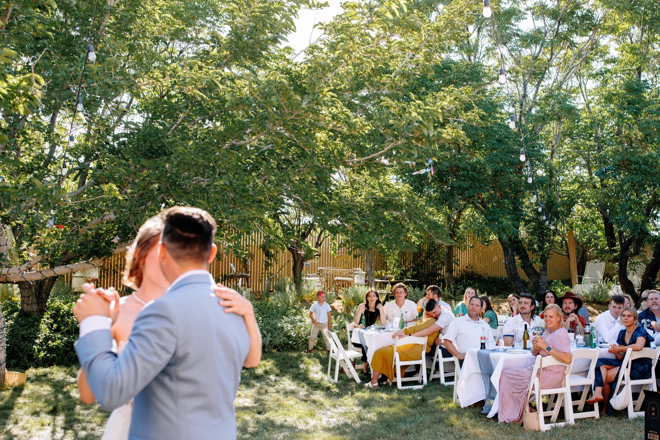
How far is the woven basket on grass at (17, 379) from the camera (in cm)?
714.8
